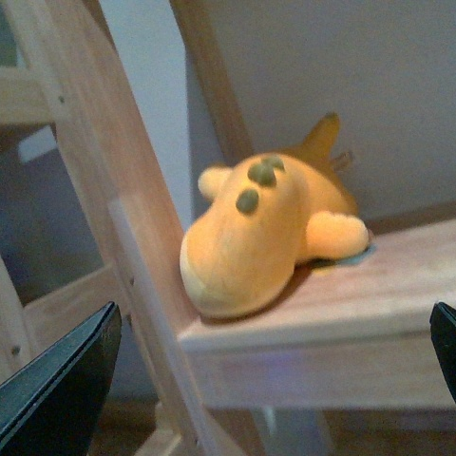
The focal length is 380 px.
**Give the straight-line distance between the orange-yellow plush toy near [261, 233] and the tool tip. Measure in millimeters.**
Around 195 millimeters to the orange-yellow plush toy near [261, 233].

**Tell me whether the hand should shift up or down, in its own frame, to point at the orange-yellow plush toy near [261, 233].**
In the gripper frame, the vertical direction toward the orange-yellow plush toy near [261, 233] is down.

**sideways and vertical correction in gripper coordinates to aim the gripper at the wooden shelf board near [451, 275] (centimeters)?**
The sideways and vertical offset from the gripper's axis to the wooden shelf board near [451, 275] is 14.4 centimeters to the right and 9.5 centimeters down.

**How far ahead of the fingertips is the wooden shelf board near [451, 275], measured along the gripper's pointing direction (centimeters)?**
Roughly 14.6 centimeters.

